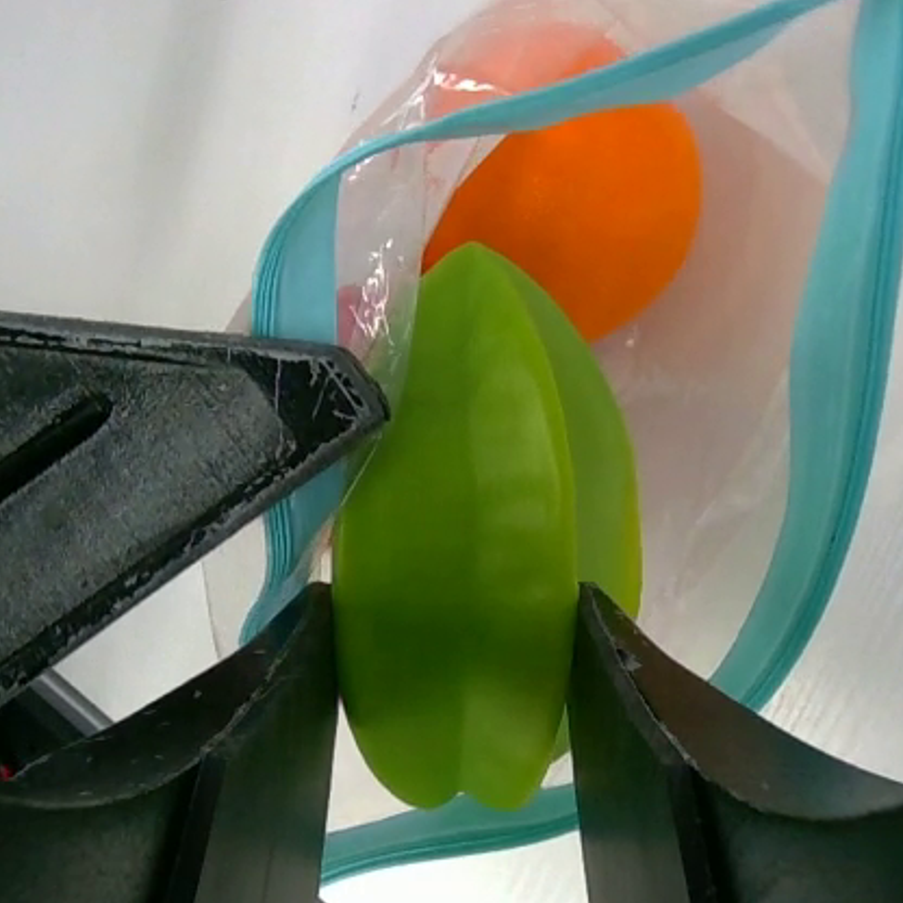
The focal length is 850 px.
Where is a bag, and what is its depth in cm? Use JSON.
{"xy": [797, 87], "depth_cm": 21.8}
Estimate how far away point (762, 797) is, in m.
0.062
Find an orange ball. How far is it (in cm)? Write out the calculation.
Location: (587, 200)
Edges: (484, 160), (690, 247)
Apparent size = √((690 − 484)² + (247 − 160)²) = 224 px
Actual size ≈ 6.0 cm
Depth = focal length × actual size / apparent size = 850 × 6.0 / 224 = 22.8 cm
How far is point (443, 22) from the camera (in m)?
0.276
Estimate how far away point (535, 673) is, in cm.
13.2
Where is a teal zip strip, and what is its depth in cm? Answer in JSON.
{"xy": [841, 341], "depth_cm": 21.4}
